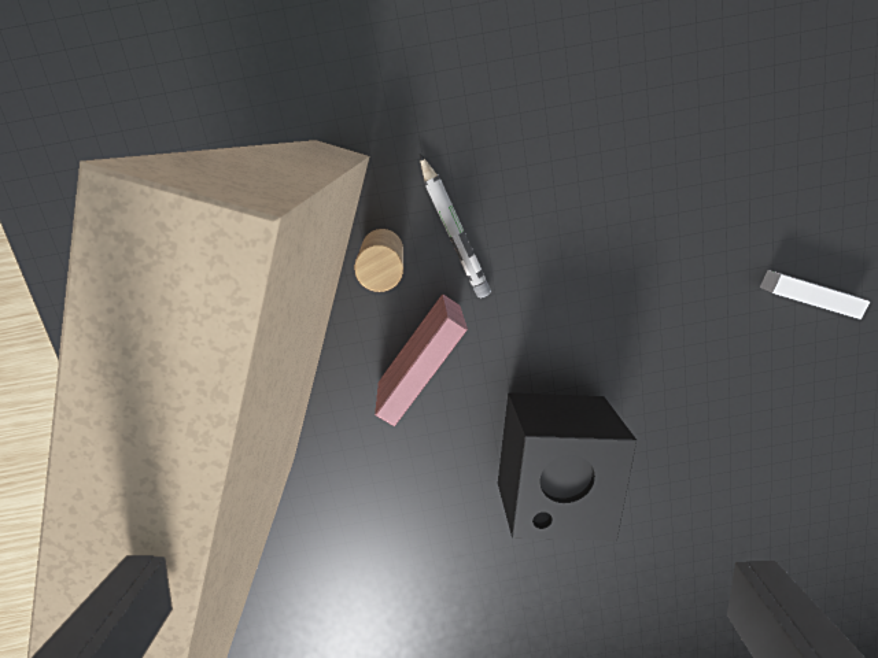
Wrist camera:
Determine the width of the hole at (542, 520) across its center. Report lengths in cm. Approximately 1.2 cm
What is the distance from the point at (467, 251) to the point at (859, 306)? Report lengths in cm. Approximately 24.2 cm
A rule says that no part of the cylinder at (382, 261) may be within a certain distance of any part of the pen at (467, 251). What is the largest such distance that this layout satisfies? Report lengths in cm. Approximately 2.6 cm
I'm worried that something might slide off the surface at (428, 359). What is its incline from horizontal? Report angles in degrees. Approximately 1 degree
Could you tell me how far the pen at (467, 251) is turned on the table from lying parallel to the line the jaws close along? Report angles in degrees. Approximately 65 degrees
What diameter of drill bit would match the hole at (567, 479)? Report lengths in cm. Approximately 3.2 cm
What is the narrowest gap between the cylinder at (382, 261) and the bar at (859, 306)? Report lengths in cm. Approximately 22.2 cm
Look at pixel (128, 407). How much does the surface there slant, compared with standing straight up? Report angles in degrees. Approximately 90 degrees
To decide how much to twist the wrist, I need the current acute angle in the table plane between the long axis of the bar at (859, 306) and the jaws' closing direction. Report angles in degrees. Approximately 17 degrees
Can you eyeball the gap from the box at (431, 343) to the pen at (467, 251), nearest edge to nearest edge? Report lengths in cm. Approximately 1.2 cm
